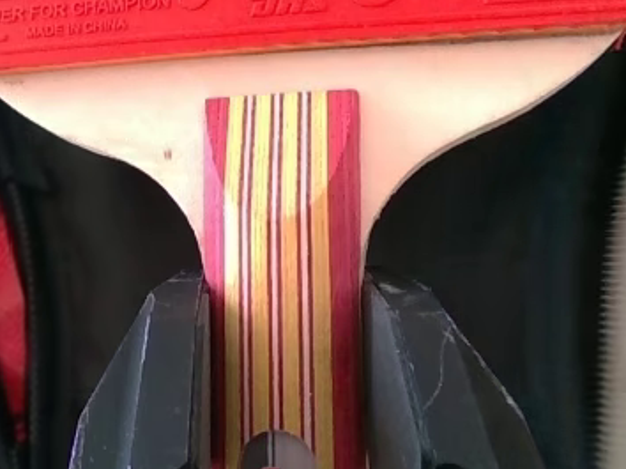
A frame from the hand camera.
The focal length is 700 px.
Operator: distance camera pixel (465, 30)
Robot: about 0.109 metres
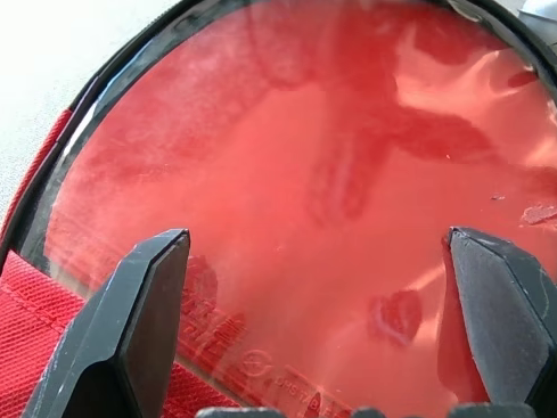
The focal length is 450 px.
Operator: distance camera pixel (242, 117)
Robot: about 0.152 metres
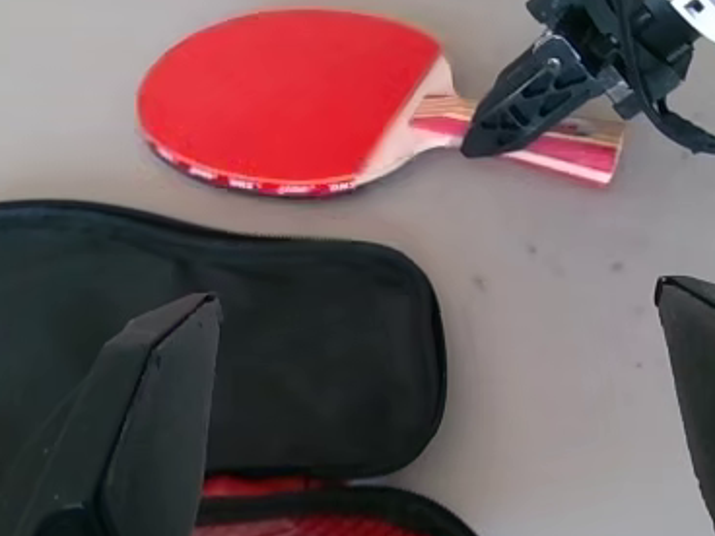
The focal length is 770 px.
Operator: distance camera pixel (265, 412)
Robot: about 0.285 metres
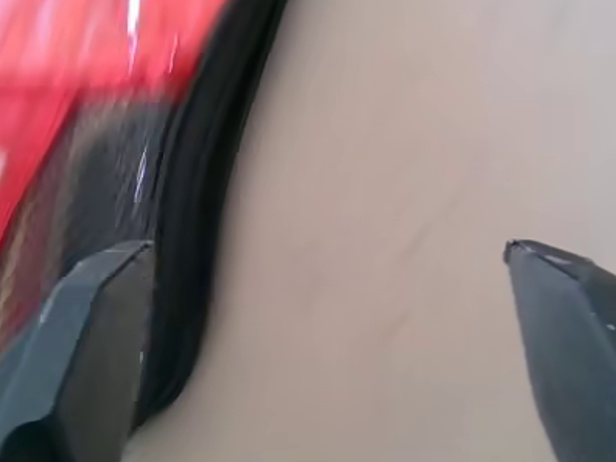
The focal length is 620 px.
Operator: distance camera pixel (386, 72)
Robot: about 0.195 metres
